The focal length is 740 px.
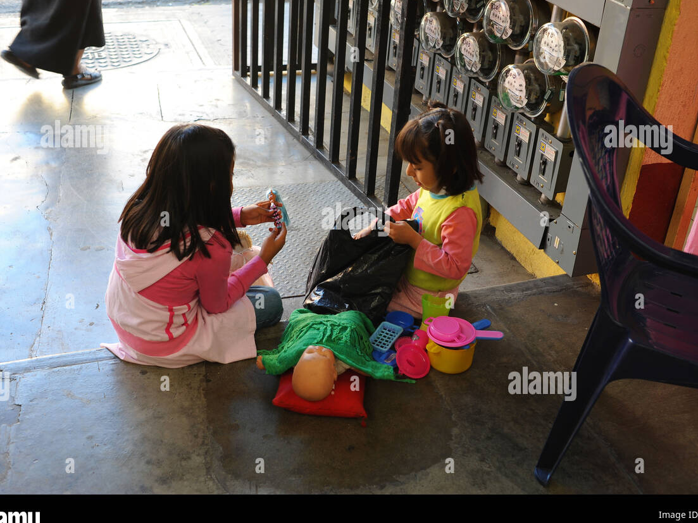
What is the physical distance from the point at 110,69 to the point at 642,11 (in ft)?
12.6

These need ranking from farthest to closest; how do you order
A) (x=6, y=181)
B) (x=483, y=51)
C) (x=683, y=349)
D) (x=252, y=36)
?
(x=252, y=36) → (x=6, y=181) → (x=483, y=51) → (x=683, y=349)

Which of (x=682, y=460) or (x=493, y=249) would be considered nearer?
(x=682, y=460)

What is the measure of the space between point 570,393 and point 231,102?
3.48m

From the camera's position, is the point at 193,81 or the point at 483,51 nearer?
the point at 483,51

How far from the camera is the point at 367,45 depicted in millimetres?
4257

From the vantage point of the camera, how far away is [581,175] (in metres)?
2.61

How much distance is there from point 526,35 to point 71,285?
205 cm

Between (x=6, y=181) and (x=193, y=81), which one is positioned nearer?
(x=6, y=181)

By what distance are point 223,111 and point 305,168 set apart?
2.92 feet

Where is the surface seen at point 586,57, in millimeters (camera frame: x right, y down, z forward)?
(828, -711, 2550)

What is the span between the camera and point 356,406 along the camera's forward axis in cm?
211

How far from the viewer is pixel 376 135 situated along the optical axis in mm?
3464

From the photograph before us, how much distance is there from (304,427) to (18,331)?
1252 millimetres

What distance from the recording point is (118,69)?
5091 millimetres

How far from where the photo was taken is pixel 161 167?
6.64 ft

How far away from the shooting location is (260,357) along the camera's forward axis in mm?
2232

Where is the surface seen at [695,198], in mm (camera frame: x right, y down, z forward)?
(1235, -223, 2607)

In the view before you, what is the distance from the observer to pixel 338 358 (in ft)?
7.10

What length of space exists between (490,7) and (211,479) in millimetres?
2062

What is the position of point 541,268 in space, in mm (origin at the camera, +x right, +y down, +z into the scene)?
(847, 31, 3232)

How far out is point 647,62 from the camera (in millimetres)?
2374

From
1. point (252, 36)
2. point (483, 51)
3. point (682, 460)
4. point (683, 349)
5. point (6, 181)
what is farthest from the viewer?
point (252, 36)
